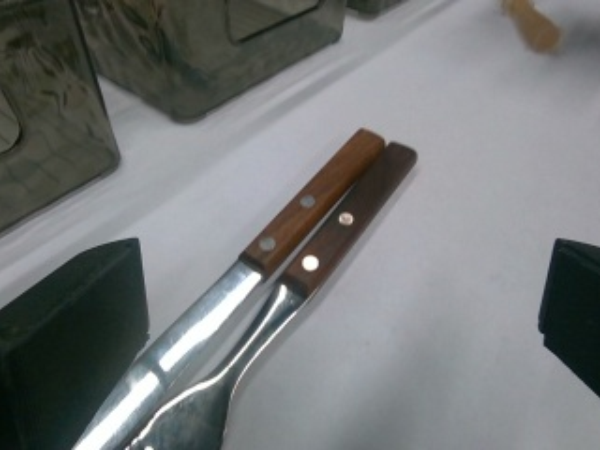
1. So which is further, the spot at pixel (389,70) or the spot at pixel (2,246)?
spot at pixel (389,70)
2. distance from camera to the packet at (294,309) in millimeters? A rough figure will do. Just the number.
not in this picture
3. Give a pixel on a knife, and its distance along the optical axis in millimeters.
(312,199), 167 mm
